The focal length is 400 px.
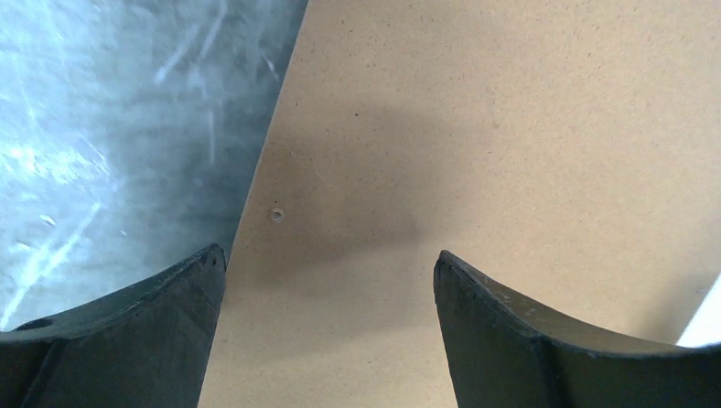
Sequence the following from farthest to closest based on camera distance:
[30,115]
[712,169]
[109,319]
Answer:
[712,169]
[30,115]
[109,319]

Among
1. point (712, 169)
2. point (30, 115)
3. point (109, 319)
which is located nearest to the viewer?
point (109, 319)

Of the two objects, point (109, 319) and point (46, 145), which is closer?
point (109, 319)

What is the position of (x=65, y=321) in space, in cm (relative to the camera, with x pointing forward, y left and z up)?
(7.7, 6.0, -2.4)

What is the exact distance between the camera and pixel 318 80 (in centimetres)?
14.4

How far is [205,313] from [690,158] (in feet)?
0.816

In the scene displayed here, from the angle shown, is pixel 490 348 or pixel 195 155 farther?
pixel 195 155

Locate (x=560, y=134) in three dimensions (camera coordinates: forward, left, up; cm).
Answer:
(18.2, -9.1, 3.1)

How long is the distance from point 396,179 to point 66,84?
0.393 feet

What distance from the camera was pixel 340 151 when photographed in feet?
0.505

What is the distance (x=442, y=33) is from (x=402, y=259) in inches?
3.69

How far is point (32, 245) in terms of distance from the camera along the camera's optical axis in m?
0.138

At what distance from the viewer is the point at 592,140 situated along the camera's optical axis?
18.9 centimetres

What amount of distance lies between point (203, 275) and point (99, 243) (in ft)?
0.195

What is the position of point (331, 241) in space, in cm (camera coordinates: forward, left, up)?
(16.4, 1.2, -1.5)

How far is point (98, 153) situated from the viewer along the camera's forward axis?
134 millimetres

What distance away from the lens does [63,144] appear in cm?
12.9

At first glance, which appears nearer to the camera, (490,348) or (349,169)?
(490,348)

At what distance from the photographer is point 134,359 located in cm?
8.0

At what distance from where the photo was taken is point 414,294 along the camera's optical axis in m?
0.184

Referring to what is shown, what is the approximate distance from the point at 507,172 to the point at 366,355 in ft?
0.351

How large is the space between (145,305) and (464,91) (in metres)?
0.136

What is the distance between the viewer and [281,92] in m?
0.142
